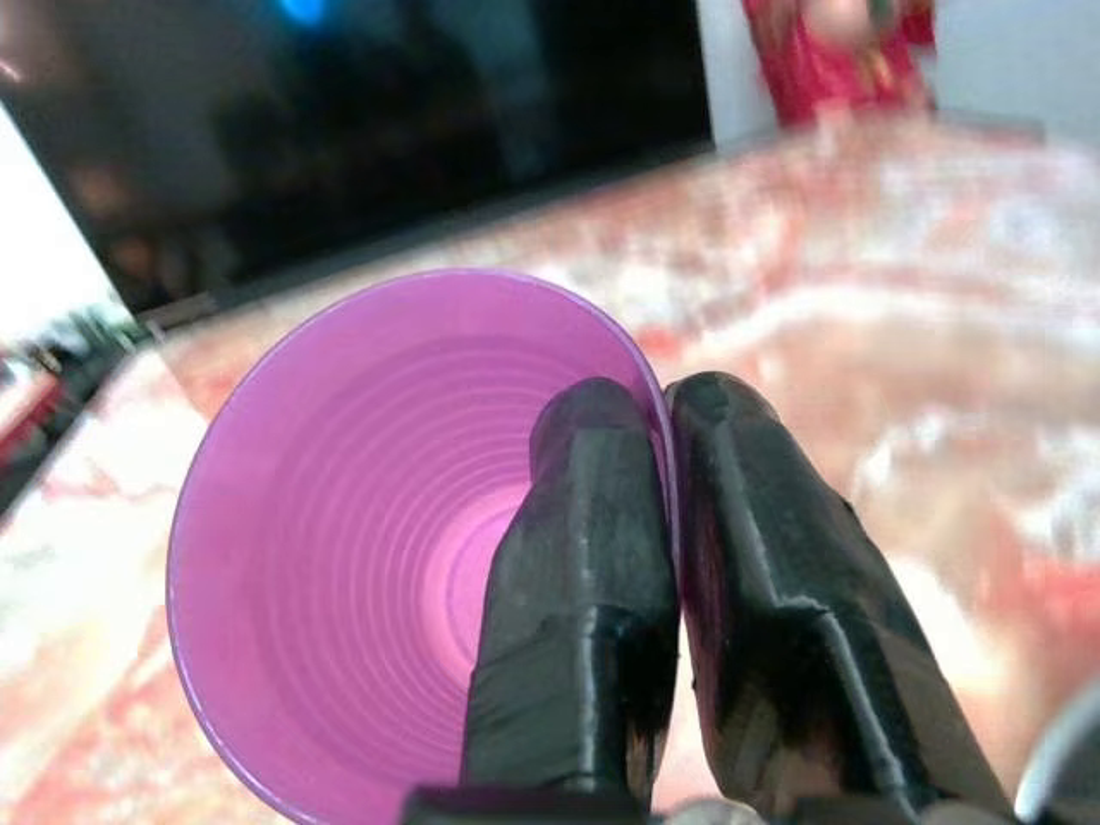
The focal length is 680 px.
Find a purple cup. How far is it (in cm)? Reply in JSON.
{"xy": [356, 485], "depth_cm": 12.9}
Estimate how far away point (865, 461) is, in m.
0.315
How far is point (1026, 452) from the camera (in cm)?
29.8
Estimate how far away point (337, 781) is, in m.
0.092
